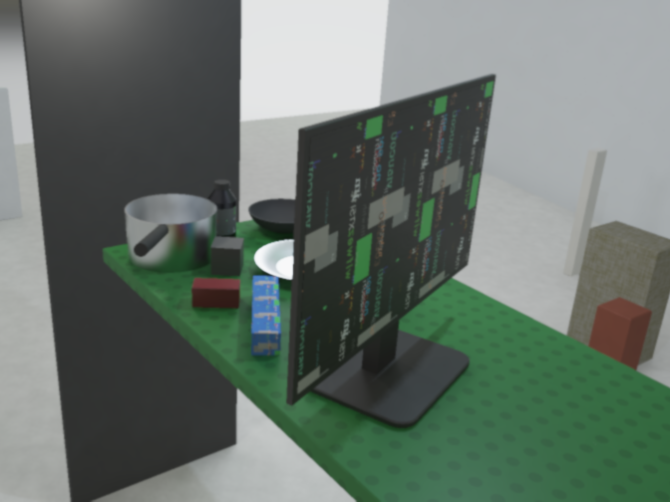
Camera-to-monitor @ column 383, row 247 range?
88.2 centimetres

Let me know the depth of the block @ column 215, row 293.
115.7 centimetres

Say the depth of the bowl @ column 274, row 213.
156.9 centimetres

Let me know the depth of the spot at pixel column 261, row 334.
102.8 centimetres

Which one is closer up, the spot at pixel column 392, row 350 or the spot at pixel column 203, row 232?
the spot at pixel column 392, row 350

